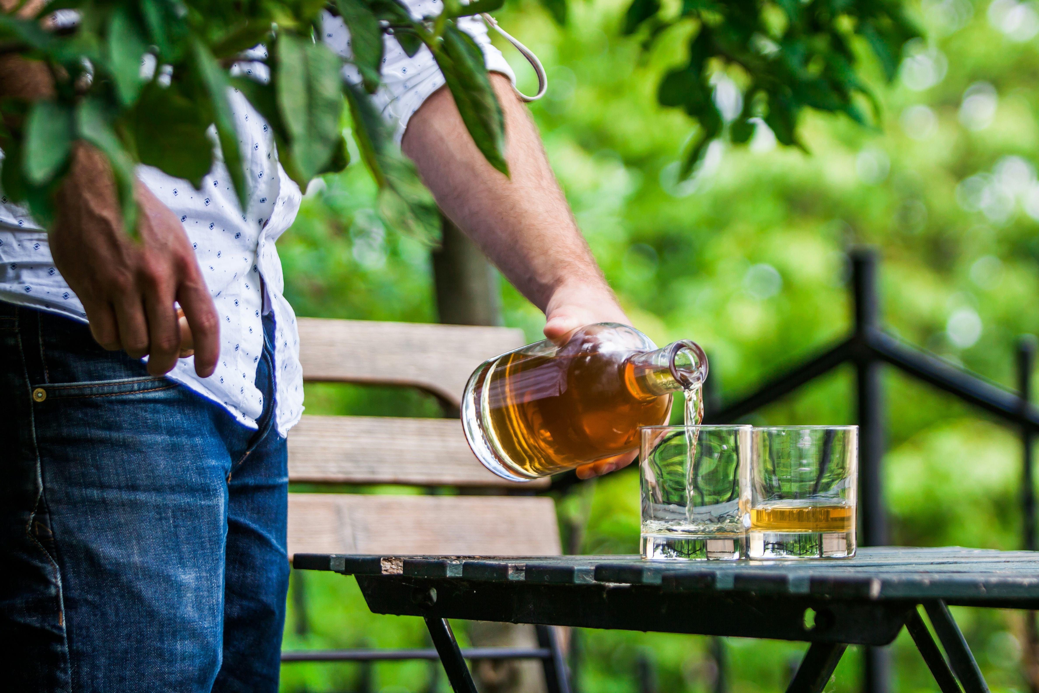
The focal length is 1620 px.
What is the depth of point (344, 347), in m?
1.779
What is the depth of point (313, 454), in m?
1.715
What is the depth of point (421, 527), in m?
1.755
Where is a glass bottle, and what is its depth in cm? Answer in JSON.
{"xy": [574, 399], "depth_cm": 123.4}
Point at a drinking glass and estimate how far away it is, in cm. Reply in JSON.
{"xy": [694, 491], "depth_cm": 113.6}
